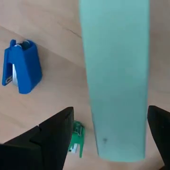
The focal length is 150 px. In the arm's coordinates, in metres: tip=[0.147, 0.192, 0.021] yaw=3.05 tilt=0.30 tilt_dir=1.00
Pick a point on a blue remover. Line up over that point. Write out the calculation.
Blue remover: pixel (21, 71)
Going straight down, the gripper lands at: (110, 111)
Error right in the picture ≈ -0.064 m
Error up in the picture ≈ 0.025 m
Picture right, in the arm's axes = (cos(yaw), sin(yaw)) = (cos(3.05), sin(3.05)) = (-0.996, 0.091)
Picture up, in the arm's axes = (-sin(yaw), cos(yaw)) = (-0.091, -0.996)
Move = error right × picture right + error up × picture up = -0.064 × (-0.996, 0.091) + 0.025 × (-0.091, -0.996) = (0.061, -0.031) m
New position = tip + move = (0.147, 0.192) + (0.061, -0.031) = (0.208, 0.161) m
Distance to move = √(0.061² + (-0.031)²) = 0.068 m
Already lined up (within 0.02 m)? 0.068 ≥ 0.02, so no
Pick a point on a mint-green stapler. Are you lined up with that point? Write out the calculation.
Mint-green stapler: pixel (114, 76)
Going straight down, the gripper lands at: (110, 111)
Error right in the picture ≈ 0.001 m
Error up in the picture ≈ 0.044 m
Picture right, in the arm's axes = (cos(yaw), sin(yaw)) = (cos(3.05), sin(3.05)) = (-0.996, 0.091)
Picture up, in the arm's axes = (-sin(yaw), cos(yaw)) = (-0.091, -0.996)
Move = error right × picture right + error up × picture up = 0.001 × (-0.996, 0.091) + 0.044 × (-0.091, -0.996) = (-0.005, -0.044) m
New position = tip + move = (0.147, 0.192) + (-0.005, -0.044) = (0.142, 0.148) m
Distance to move = √((-0.005)² + (-0.044)²) = 0.044 m
Lined up (within 0.02 m)? 0.044 ≥ 0.02, so no
